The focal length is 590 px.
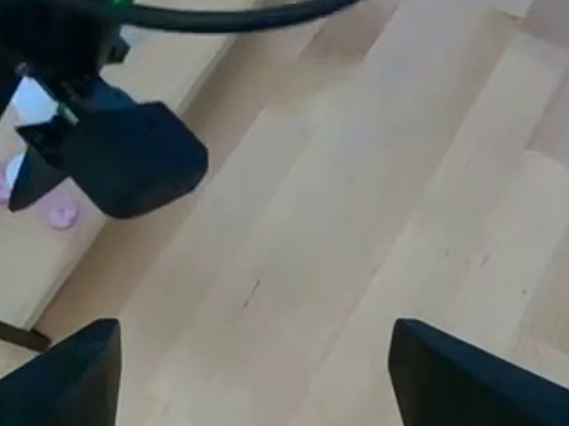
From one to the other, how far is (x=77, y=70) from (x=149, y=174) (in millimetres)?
60

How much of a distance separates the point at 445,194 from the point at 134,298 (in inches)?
9.38

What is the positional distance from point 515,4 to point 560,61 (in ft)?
0.215

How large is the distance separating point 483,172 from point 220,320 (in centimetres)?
22.1

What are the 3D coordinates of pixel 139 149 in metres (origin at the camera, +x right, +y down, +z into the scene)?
(-0.060, -0.027, 0.242)

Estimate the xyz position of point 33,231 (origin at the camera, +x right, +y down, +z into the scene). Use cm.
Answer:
(-17.5, 1.2, 39.3)

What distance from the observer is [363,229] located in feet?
1.445

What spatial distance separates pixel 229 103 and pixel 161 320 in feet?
0.624

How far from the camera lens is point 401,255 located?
0.431m

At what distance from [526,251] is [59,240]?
0.320 m

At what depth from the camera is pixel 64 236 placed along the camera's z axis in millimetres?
391

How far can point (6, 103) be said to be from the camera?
0.313 meters

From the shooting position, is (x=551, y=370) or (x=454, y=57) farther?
(x=454, y=57)

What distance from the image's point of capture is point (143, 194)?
23.6cm

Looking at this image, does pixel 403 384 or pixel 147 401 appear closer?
pixel 403 384

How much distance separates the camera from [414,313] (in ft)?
1.351

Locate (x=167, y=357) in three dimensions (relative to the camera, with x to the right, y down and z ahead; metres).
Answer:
(-0.082, 0.100, 0.398)

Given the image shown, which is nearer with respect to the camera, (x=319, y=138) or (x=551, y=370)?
(x=551, y=370)

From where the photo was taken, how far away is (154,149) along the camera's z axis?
0.248 meters

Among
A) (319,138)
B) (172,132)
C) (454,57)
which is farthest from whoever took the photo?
(454,57)

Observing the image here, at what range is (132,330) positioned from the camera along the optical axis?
0.407 m

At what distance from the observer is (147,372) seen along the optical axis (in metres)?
0.394

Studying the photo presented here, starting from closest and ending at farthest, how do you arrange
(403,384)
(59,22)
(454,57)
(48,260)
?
(403,384) < (59,22) < (48,260) < (454,57)
